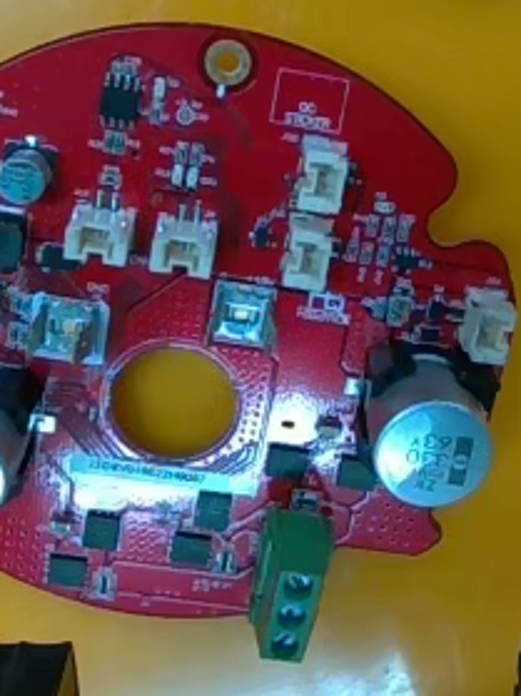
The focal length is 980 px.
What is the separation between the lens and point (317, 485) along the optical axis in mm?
151

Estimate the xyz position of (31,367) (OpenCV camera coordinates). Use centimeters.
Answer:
(-3.2, 0.2, 14.2)

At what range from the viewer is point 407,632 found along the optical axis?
16.4 centimetres

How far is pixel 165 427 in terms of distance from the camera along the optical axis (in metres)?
0.153

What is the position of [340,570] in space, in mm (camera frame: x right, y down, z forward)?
(13, 34, 161)

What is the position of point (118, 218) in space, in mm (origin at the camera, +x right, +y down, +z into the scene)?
(-19, -17, 130)

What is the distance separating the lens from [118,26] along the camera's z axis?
0.136 m

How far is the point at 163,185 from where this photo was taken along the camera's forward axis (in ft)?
0.429

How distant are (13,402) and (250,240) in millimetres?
39

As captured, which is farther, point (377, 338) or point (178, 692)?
point (178, 692)

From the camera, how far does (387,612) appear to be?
0.163 metres

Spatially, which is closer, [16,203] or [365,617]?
[16,203]

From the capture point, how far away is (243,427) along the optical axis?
0.482 feet

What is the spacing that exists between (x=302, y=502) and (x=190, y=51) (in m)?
0.069

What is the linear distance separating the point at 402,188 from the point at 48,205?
1.89 inches

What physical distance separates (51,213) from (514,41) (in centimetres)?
7.1

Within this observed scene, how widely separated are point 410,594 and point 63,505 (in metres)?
0.057

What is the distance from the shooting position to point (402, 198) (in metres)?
0.133

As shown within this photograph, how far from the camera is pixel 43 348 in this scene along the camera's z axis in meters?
0.140

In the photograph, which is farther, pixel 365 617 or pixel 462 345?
pixel 365 617
